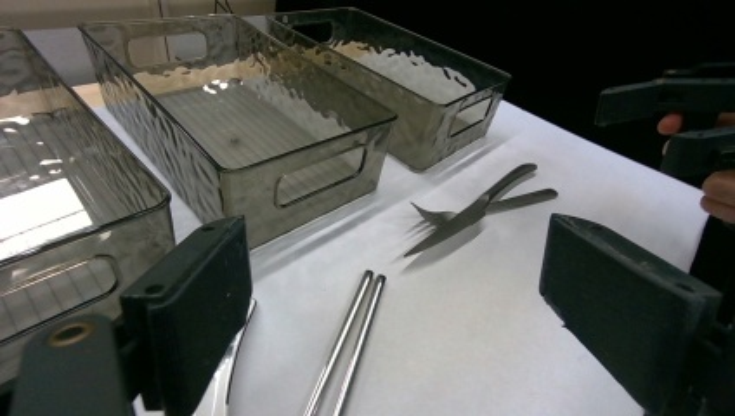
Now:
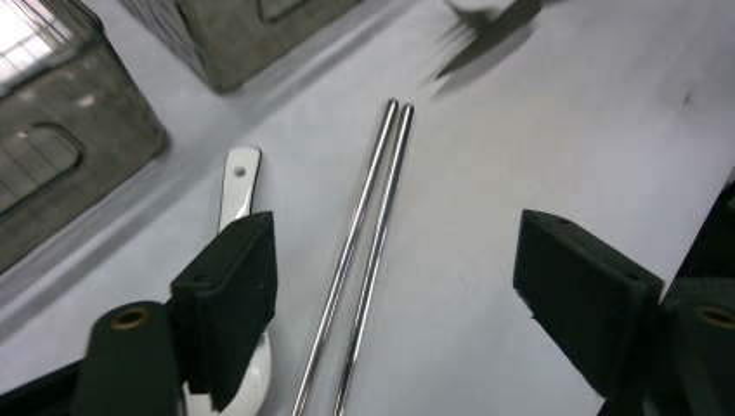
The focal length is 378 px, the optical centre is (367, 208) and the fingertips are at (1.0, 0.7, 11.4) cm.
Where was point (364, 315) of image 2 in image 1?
out of view
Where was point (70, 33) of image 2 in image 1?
[143, 202]
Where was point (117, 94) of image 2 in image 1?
[160, 243]
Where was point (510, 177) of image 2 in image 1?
[467, 340]
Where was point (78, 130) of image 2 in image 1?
[124, 264]
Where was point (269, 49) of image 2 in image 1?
[276, 227]
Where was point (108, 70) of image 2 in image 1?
[161, 226]
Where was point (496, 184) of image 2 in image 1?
[455, 345]
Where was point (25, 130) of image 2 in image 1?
[88, 260]
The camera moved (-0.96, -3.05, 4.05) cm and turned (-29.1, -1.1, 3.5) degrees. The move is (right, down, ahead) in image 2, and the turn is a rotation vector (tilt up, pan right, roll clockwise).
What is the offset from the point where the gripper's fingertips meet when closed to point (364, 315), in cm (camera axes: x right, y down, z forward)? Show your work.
In image 1: out of view, so can't triangulate
Depth ≈ 18.1 cm
Right of the camera = (x - centre x) × depth / focal length = (364 - 367) × 18.1 / 378 = -0.1 cm
Down from the camera = (y - centre y) × depth / focal length = (315 - 208) × 18.1 / 378 = 5.1 cm
Offset = (right, down, depth) - fingertips = (-0.1, 5.1, 18.1) - (1.0, 0.7, 11.4) = (-1.1, 4.4, 6.7) cm
Between the fingers? no
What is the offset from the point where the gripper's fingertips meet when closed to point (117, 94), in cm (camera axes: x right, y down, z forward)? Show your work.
In image 1: (160, 243)
Lens distortion: small
Without the rotation = (160, 243) rotated by (29.1, 1.1, -3.5) degrees = (150, 56)
Disparity in y = 56 - 94 = -38 px
Pixels from centre = 56 - 208 = -152 px
Depth = (focal length × move down - pixels from centre × move ahead) / disparity = (378 × (-3.05) - (-152) × 4.05) / (-38) = (-1152.9 - (-615.6)) / (-38) = -537.3 / (-38) = 14.1 cm
Right of the camera ≈ -9.5 cm
Down from the camera ≈ -4.3 cm
Offset = (right, down, depth) - fingertips = (-9.5, -4.3, 14.1) - (1.0, 0.7, 11.4) = (-10.5, -5.0, 2.7) cm
Between the fingers? no
